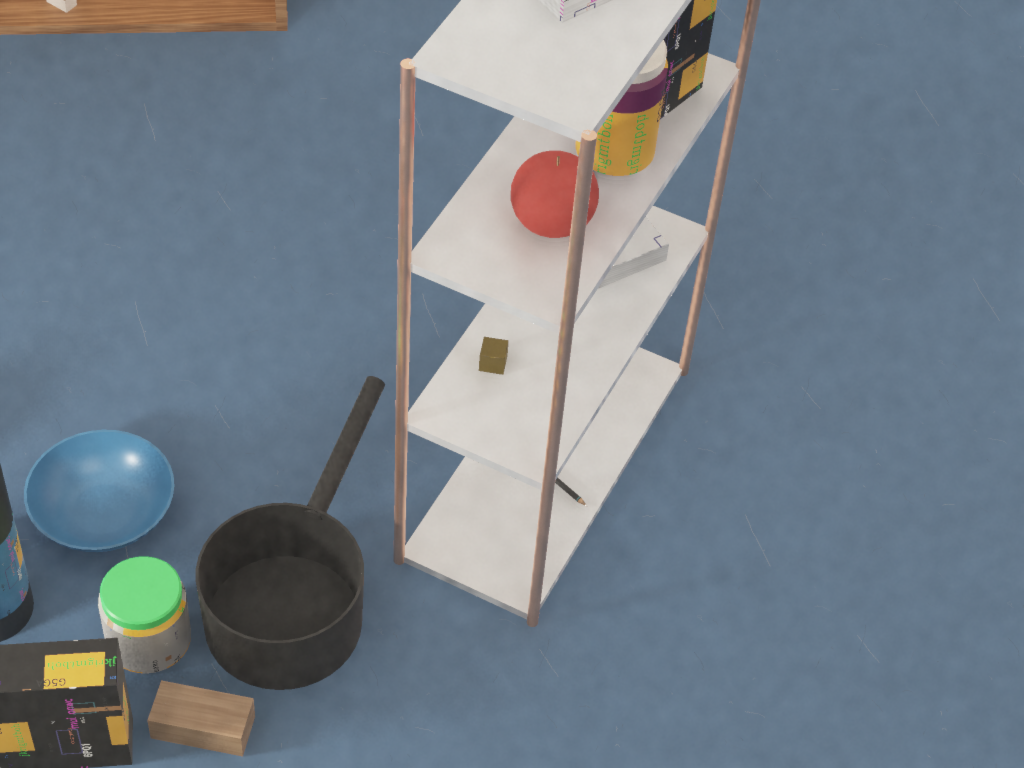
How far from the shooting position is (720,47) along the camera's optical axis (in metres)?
2.689

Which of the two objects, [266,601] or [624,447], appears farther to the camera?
[624,447]

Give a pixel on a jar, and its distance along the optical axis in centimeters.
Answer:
(145, 613), 196.6 centimeters

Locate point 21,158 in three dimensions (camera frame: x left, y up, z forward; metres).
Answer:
(0.614, 0.282, 2.485)

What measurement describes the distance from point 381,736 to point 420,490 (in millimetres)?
309

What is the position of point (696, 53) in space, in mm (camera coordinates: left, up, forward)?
(-175, 313, 1877)

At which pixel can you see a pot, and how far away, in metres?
(287, 579), 2.109 metres

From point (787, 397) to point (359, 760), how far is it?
678mm

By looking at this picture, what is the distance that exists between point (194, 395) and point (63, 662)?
478 millimetres

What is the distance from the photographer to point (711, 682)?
81.21 inches

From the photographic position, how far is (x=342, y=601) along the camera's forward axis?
209.6 cm

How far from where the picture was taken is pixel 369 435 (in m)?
2.241

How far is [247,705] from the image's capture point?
77.77 inches

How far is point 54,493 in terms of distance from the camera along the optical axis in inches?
84.75

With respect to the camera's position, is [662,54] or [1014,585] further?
[1014,585]

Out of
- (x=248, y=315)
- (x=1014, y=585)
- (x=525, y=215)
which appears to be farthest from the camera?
(x=248, y=315)

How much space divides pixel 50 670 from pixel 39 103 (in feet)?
3.130

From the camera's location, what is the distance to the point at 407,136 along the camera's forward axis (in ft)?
5.383

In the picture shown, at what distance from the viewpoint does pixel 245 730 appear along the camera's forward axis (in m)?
1.968
